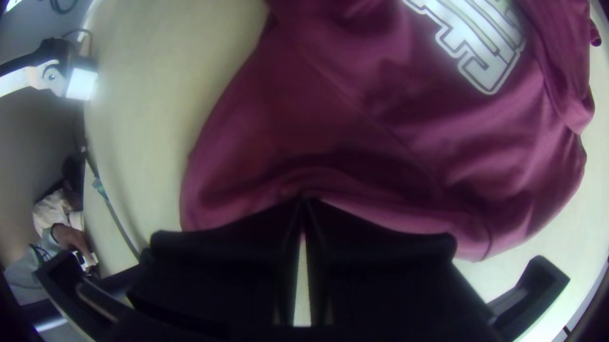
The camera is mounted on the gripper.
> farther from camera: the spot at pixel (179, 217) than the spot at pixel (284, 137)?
yes
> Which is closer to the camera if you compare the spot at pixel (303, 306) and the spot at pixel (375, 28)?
the spot at pixel (375, 28)
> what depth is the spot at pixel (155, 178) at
17 cm
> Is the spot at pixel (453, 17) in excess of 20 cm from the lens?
no
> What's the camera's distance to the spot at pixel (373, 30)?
11 cm
